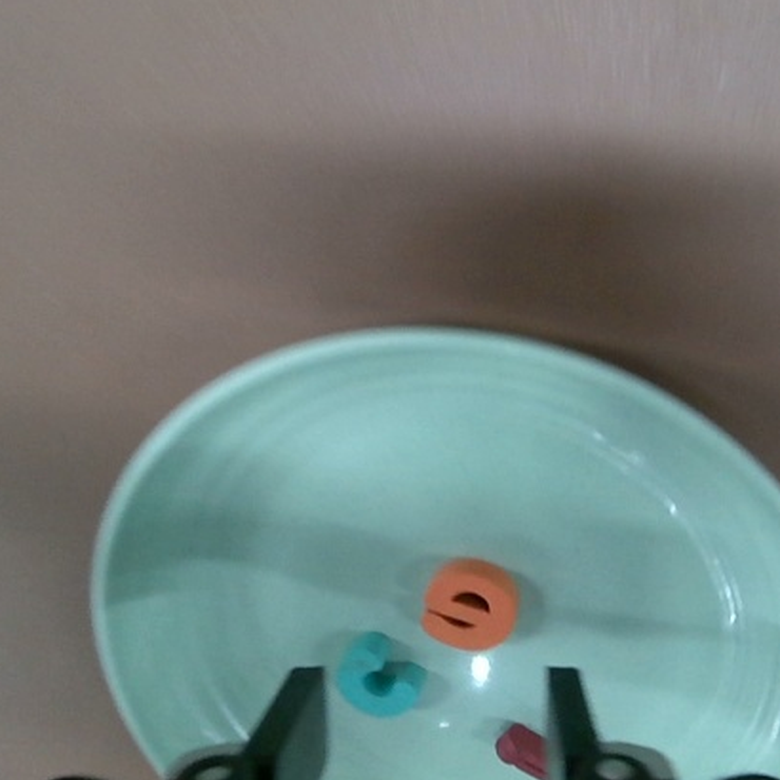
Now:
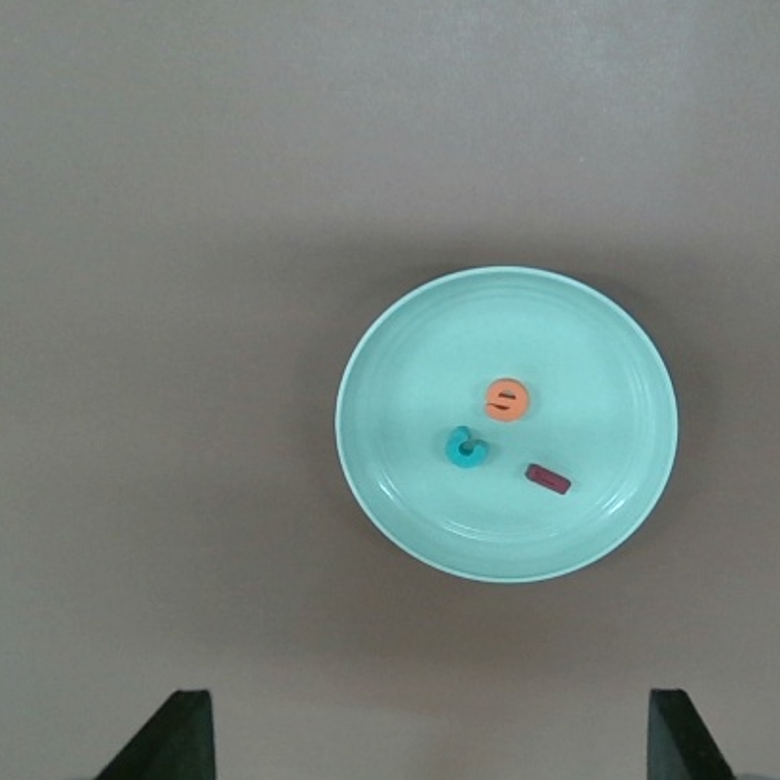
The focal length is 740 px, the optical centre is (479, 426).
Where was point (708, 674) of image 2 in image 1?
out of view
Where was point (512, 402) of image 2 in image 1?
[481, 615]
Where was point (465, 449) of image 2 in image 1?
[379, 678]
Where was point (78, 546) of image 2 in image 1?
out of view
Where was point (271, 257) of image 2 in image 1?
out of view
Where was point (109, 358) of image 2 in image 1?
out of view
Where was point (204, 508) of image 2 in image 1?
out of view
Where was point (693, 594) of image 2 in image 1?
out of view
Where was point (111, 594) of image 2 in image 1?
out of view
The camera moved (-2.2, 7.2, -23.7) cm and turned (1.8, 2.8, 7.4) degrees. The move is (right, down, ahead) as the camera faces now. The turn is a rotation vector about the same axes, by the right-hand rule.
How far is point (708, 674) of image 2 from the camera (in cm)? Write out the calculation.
In image 1: out of view, so can't triangulate
Depth by eye ≈ 51.5 cm
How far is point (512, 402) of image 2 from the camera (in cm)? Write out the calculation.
In image 1: (481, 615)
Lens distortion: small
Without the rotation = (481, 615) rotated by (-1.8, -2.8, -7.4) degrees = (471, 640)
Shift in y = 640 - 402 = 238 px
Pixels from centre = 640 - 426 = 214 px
Depth = (focal length × move down - pixels from centre × move ahead) / shift = (740 × 7.2 - 214 × (-23.7)) / 238 = (5328 - (-5071.8)) / 238 = 10399.8 / 238 = 43.7 cm
